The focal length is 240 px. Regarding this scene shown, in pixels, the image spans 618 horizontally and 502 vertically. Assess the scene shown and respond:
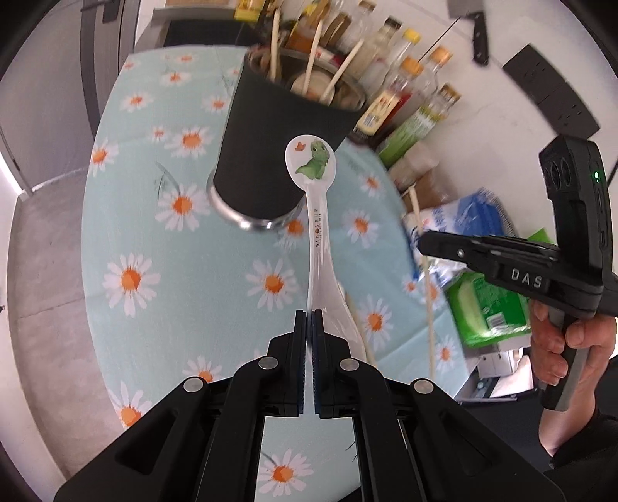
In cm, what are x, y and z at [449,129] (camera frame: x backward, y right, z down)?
(-33.1, 25.0, -23.1)

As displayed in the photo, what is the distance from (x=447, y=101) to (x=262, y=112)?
1.074 feet

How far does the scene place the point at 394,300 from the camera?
1.009 ft

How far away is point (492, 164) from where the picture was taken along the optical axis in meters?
0.285

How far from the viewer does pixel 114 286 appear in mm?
171

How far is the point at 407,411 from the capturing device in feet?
0.196

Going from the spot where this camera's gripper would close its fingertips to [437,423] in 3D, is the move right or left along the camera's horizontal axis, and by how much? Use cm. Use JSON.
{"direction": "right", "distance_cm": 3.5}

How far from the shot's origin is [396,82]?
0.962ft

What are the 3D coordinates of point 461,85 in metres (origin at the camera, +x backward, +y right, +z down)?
(-0.272, 0.266, -0.304)

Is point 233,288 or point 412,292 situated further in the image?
point 412,292

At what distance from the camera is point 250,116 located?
14.4 centimetres

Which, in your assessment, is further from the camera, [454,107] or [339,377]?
[454,107]

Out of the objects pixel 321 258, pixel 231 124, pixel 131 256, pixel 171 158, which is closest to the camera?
pixel 321 258

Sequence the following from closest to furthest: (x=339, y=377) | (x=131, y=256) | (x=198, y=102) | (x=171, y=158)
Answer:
1. (x=339, y=377)
2. (x=131, y=256)
3. (x=171, y=158)
4. (x=198, y=102)

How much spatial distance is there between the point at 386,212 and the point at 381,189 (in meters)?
0.047

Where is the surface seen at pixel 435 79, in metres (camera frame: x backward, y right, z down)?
(-0.282, 0.216, -0.308)

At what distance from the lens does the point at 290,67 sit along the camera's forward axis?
0.558ft

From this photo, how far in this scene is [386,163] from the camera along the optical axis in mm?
405

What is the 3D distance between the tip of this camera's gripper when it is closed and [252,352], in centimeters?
11.2

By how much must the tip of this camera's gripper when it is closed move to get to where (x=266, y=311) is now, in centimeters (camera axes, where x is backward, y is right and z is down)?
(-10.1, -4.3, 1.8)

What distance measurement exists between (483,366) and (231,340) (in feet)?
6.564

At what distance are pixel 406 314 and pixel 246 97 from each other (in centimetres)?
31.2

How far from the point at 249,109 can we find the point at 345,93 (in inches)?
3.87

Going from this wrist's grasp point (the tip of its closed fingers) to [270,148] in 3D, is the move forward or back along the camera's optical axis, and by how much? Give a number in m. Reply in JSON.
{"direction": "forward", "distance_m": 0.032}

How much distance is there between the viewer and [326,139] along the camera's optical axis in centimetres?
16.4

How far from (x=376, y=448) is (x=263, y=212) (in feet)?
0.762

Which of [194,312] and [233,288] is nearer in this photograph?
[194,312]
